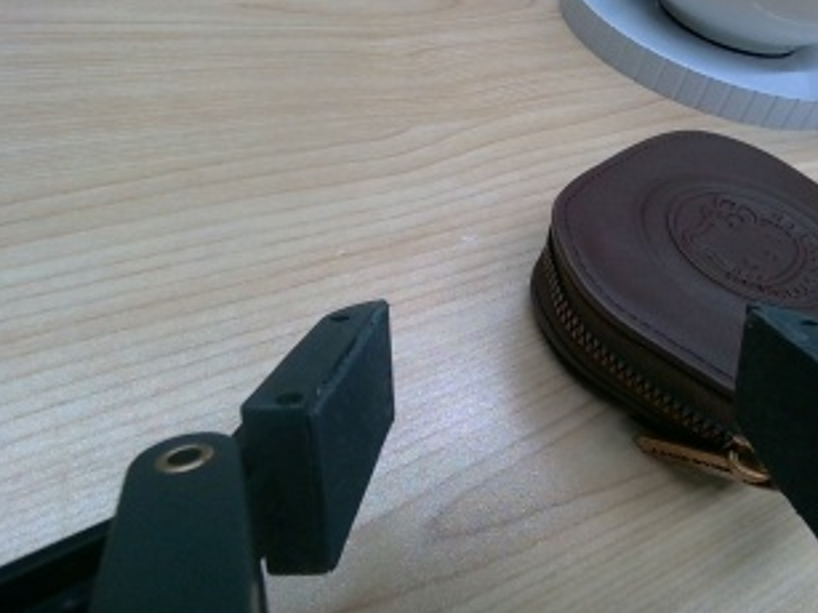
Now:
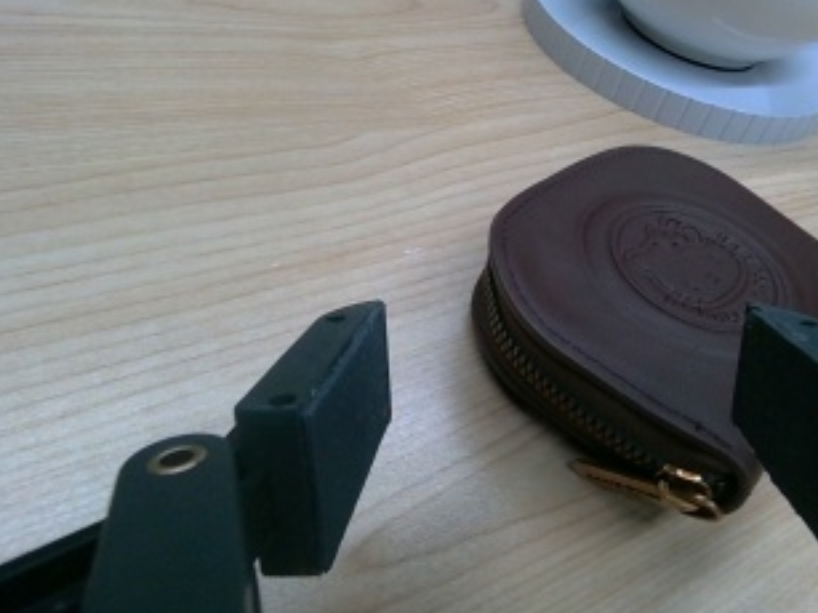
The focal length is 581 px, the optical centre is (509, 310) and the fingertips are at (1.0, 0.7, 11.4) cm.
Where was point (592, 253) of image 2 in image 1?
[651, 234]
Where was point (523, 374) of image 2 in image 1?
[589, 351]
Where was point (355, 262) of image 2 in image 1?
[416, 249]
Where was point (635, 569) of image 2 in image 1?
[704, 540]
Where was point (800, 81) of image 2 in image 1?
out of view
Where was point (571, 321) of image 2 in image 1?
[637, 298]
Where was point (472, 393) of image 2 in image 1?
[536, 372]
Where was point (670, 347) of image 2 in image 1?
[734, 322]
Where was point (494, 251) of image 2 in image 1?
[557, 232]
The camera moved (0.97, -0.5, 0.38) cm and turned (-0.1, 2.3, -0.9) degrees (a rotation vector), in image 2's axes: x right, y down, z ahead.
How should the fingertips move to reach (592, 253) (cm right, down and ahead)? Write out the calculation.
In image 1: (651, 234)
Lens distortion: small
Corrected for the turn = (651, 234) rotated by (0.1, -2.3, 0.9) degrees = (628, 236)
Shift in x = 628 − 592 = 36 px
Pixels from centre = 628 − 509 = 119 px
Depth = (focal length × move right − pixels from centre × move ahead) ÷ shift = (581 × 0.97 − 119 × 0.38) ÷ 36 = (563.57 − 45.22) ÷ 36 = 518.35 ÷ 36 = 14.4 cm
Right of the camera = (x − centre x) × depth ÷ focal length = (592 − 509) × 14.4 ÷ 581 = 2.1 cm
Down from the camera = (y − centre y) × depth ÷ focal length = (253 − 310) × 14.4 ÷ 581 = -1.4 cm
Offset = (right, down, depth) − fingertips = (2.1, -1.4, 14.4) − (1.0, 0.7, 11.4) = (1.1, -2.1, 3.0) cm
Is that point where the fingertips would close? no
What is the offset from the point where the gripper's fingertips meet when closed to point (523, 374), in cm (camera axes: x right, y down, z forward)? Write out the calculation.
In image 1: (589, 351)
Lens distortion: small
Corrected for the turn = (589, 351) rotated by (0.1, -2.3, 0.9) degrees = (565, 351)
Shift in x = 565 − 523 = 42 px
Pixels from centre = 565 − 509 = 56 px
Depth = (focal length × move right − pixels from centre × move ahead) ÷ shift = (581 × 0.97 − 56 × 0.38) ÷ 42 = (563.57 − 21.28) ÷ 42 = 542.29 ÷ 42 = 12.9 cm
Right of the camera = (x − centre x) × depth ÷ focal length = (523 − 509) × 12.9 ÷ 581 = 0.3 cm
Down from the camera = (y − centre y) × depth ÷ focal length = (374 − 310) × 12.9 ÷ 581 = 1.4 cm
Offset = (right, down, depth) − fingertips = (0.3, 1.4, 12.9) − (1.0, 0.7, 11.4) = (-0.7, 0.7, 1.5) cm
Is that point where the fingertips would close? maybe
